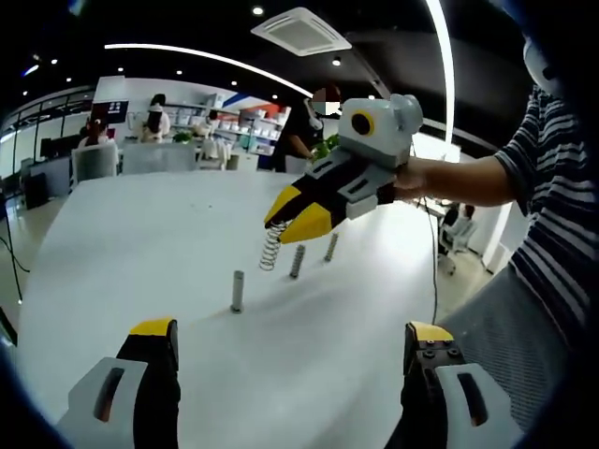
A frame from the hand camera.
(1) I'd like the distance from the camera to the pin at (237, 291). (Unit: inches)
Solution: I'd say 8.2 inches.
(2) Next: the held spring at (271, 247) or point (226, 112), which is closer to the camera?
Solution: The held spring at (271, 247) is in front.
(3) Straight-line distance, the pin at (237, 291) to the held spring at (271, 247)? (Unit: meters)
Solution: Approximately 0.072 meters.
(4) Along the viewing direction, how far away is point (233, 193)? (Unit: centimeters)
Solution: 70.6 centimeters.
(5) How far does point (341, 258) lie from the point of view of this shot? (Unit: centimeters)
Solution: Depth: 41.0 centimeters.
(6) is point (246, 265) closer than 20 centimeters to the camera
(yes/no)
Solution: no
